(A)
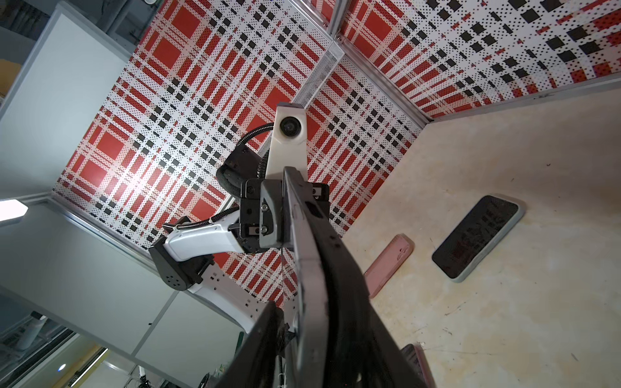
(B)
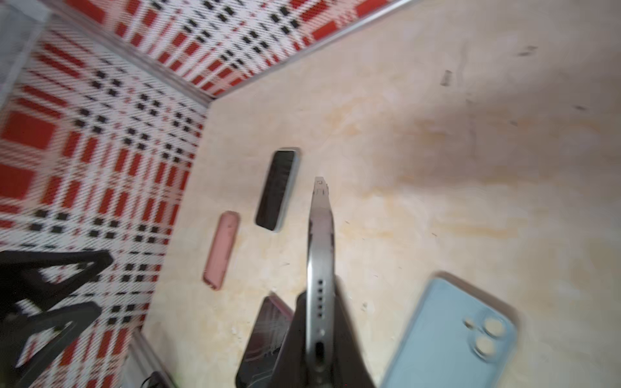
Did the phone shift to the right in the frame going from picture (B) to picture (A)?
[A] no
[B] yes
[B]
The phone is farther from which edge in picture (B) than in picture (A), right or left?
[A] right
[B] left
[A]
